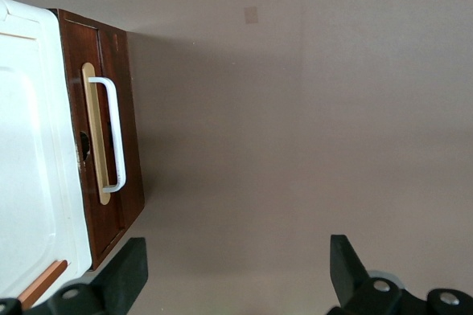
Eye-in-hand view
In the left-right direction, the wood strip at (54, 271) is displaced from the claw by 21.3cm left.
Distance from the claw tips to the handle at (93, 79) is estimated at 35.6cm.
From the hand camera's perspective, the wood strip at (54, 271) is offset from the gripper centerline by 13.5cm down.
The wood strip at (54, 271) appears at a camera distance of 34.1cm.
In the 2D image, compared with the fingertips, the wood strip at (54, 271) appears lower.
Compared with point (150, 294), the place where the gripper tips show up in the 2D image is higher.
